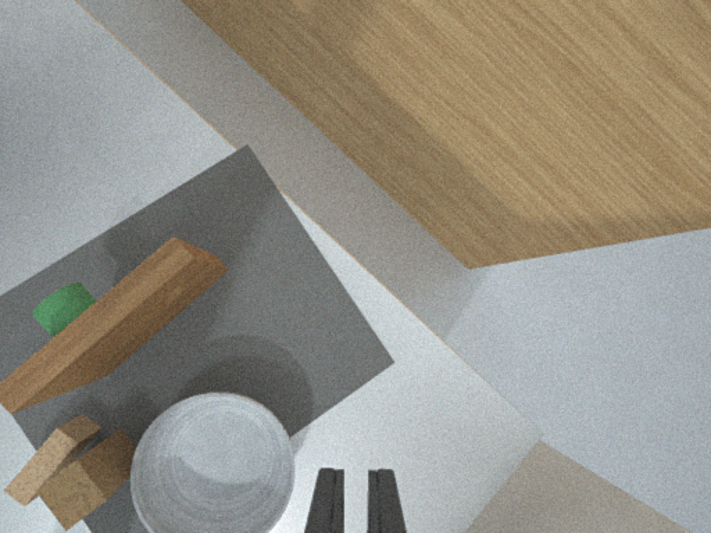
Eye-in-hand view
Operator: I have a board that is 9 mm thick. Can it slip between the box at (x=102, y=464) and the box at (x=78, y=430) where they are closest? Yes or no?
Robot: No.
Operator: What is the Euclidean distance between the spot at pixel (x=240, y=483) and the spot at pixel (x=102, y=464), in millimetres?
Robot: 136 mm.
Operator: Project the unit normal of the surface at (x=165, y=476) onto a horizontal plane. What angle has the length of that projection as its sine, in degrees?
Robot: 52°.
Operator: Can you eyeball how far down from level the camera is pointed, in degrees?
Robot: 83°.
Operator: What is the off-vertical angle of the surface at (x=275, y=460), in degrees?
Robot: 40°.
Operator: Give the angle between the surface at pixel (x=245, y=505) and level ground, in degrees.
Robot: 50°.
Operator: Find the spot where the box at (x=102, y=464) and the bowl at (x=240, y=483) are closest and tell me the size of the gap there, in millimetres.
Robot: 4 mm.
